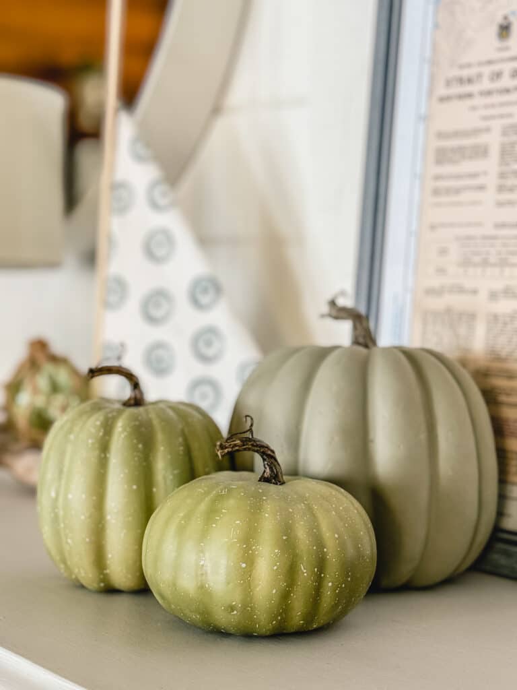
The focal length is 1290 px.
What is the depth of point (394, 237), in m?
0.91
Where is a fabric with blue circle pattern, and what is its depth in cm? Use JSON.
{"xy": [166, 296], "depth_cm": 105.6}
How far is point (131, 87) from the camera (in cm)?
120.5
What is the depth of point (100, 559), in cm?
75.0
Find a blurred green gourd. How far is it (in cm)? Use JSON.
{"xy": [41, 392], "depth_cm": 106.1}
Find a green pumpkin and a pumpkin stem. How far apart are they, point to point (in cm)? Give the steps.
Green pumpkin: at (385, 445), depth ≈ 75.7 cm
Pumpkin stem: at (254, 447), depth ≈ 70.5 cm
Gap in the image plane ≈ 7.7 cm
Depth gap = 75.7 − 70.5 = 5.2 cm
Total distance = √(gap in the image plane² + depth gap²) = √(7.7² + 5.2²) = 9.3 cm
